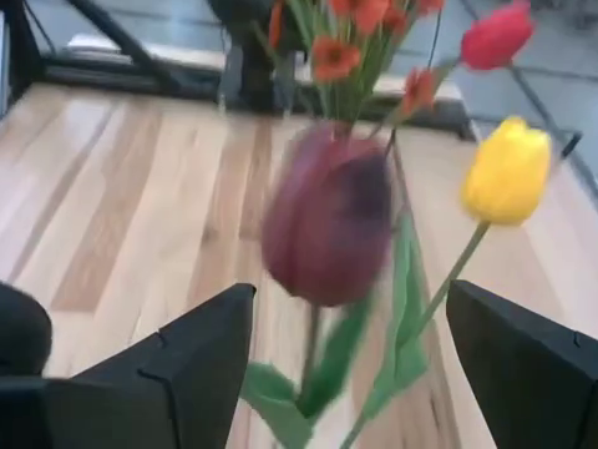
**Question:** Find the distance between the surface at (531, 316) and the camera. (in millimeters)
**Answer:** Depth: 80mm.

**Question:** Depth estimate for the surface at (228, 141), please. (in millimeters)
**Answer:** About 627mm.

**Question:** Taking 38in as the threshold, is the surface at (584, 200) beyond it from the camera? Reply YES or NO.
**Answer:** NO

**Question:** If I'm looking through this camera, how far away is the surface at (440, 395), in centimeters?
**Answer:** The surface at (440, 395) sits about 39.8cm away.

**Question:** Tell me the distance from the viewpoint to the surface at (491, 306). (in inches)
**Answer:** Somewhere near 3.4in.

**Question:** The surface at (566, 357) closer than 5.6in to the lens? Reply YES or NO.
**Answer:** YES

